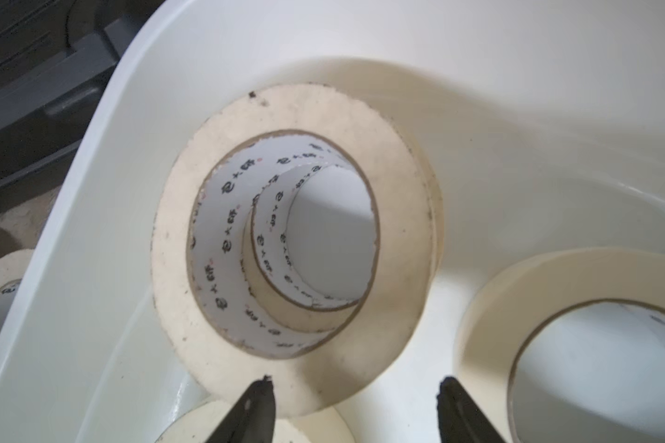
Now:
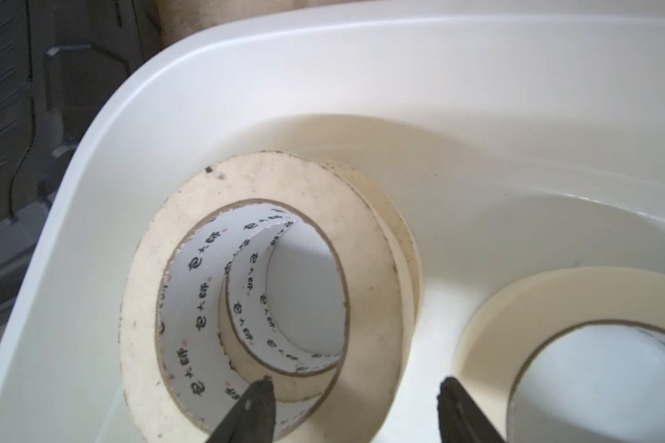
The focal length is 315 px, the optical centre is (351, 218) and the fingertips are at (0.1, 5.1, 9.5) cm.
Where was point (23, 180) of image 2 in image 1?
[79, 12]
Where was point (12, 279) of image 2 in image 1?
[68, 118]
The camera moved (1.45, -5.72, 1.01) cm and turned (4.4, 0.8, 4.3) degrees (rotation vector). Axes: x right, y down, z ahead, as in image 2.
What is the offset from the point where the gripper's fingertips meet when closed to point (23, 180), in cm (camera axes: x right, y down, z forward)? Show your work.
In image 1: (79, 12)
Lens distortion: small, but non-square pixels can throw off triangulation
Estimated depth ≈ 15.5 cm
Right of the camera ≈ -16.3 cm
Down from the camera ≈ -1.8 cm
Offset = (right, down, depth) - fingertips = (-16.3, -1.8, 15.5) - (0.1, 5.1, 9.5) = (-16.4, -6.9, 6.0) cm
If I closed now, would that point be between the fingertips? no
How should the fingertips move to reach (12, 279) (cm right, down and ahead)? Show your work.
In image 1: (68, 118)
Lens distortion: small, but non-square pixels can throw off triangulation
Estimated depth ≈ 17.1 cm
Right of the camera ≈ -18.5 cm
Down from the camera ≈ 3.1 cm
Offset = (right, down, depth) - fingertips = (-18.5, 3.1, 17.1) - (0.1, 5.1, 9.5) = (-18.6, -2.0, 7.6) cm
If I closed now, would that point be between the fingertips? no
